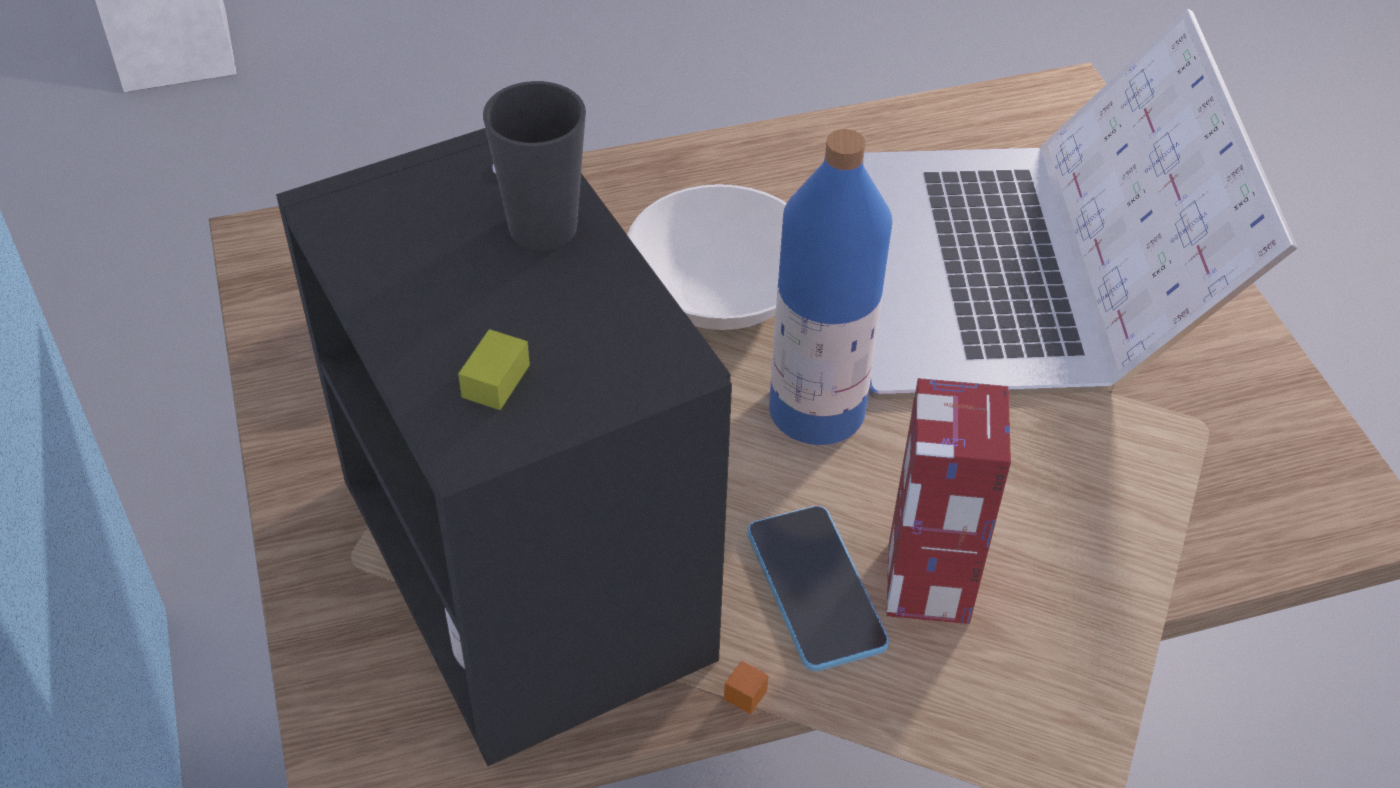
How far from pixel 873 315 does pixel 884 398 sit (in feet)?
0.498

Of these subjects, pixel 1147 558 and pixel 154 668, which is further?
pixel 154 668

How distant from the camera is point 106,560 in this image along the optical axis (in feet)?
5.667

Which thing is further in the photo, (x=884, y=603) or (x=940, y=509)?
(x=884, y=603)

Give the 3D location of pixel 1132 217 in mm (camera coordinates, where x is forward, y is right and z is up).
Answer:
(1533, 412, 168)

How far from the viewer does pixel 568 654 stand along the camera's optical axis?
1166 millimetres

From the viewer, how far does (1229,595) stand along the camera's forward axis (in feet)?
4.384

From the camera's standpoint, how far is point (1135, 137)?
157.1 cm

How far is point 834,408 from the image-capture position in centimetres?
140.0

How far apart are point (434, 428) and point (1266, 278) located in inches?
72.78

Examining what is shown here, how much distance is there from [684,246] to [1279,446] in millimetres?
586

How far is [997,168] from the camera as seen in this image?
1.672 meters

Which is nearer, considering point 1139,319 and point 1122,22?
point 1139,319

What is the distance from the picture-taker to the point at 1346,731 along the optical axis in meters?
1.985

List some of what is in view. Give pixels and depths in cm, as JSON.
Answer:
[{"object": "box", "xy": [947, 499], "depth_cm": 119.4}, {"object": "block", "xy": [746, 687], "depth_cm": 124.1}]

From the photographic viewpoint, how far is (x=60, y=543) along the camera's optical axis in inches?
59.41

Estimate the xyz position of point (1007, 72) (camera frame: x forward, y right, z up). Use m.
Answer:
(2.853, 0.545, 0.570)

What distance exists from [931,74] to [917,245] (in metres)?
1.335
